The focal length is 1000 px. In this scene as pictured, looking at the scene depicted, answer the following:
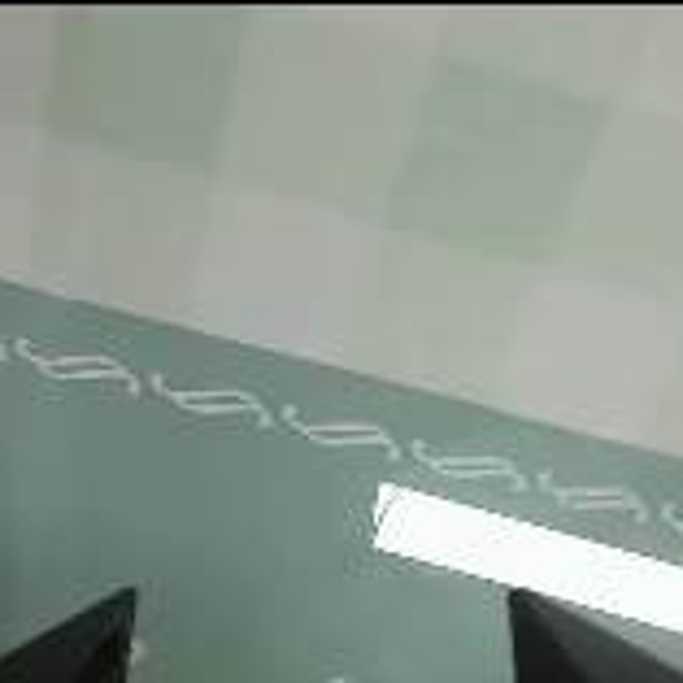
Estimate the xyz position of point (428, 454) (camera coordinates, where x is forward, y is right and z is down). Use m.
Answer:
(0.281, 0.025, 0.032)

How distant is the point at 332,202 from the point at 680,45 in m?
0.085

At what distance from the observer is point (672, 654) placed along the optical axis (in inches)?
12.27

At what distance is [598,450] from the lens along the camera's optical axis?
278 mm

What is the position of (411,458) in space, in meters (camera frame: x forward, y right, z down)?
(0.282, 0.020, 0.033)

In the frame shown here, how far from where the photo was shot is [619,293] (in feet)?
0.842

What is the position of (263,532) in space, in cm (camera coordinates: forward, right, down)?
(29.8, -2.4, 5.8)

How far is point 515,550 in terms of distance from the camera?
296mm

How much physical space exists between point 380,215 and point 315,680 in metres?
0.163

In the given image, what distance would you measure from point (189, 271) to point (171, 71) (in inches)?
1.98

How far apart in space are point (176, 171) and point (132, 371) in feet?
0.194

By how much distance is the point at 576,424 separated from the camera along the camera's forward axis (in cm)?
27.5

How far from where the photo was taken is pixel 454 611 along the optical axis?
1.010 ft

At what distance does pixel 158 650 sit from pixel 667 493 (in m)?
0.169

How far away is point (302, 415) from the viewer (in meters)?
0.278

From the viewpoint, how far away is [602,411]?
0.895 feet

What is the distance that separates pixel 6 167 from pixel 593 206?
0.472 ft

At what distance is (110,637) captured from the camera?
16.9 cm
